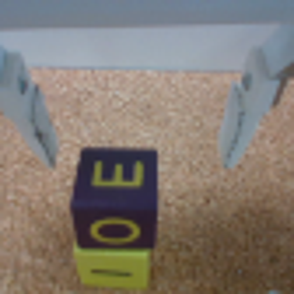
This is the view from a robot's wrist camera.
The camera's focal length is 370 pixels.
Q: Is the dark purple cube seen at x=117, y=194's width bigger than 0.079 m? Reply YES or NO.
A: NO
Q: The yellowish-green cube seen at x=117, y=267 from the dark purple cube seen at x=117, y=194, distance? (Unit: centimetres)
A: The distance from the yellowish-green cube seen at x=117, y=267 to the dark purple cube seen at x=117, y=194 is 4.8 cm.
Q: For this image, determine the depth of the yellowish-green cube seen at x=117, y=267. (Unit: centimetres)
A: Relative to the camera, the yellowish-green cube seen at x=117, y=267 sits at a depth of 17.7 cm.
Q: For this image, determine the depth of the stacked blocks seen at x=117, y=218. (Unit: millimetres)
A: In this image, the depth of the stacked blocks seen at x=117, y=218 is roughly 151 mm.
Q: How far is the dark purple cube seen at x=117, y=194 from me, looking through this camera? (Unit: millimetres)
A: Relative to the camera, the dark purple cube seen at x=117, y=194 sits at a depth of 150 mm.
